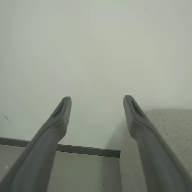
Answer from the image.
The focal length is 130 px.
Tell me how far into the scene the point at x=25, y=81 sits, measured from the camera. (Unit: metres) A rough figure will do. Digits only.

0.47

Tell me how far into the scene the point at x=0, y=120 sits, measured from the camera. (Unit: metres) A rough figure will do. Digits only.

0.58

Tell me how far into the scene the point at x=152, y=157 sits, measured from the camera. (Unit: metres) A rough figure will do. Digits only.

0.06

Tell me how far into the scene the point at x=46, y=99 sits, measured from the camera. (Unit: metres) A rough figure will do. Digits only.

0.50

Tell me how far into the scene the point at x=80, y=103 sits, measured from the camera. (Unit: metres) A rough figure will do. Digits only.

0.50

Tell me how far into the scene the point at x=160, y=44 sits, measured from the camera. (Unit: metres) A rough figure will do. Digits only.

0.37

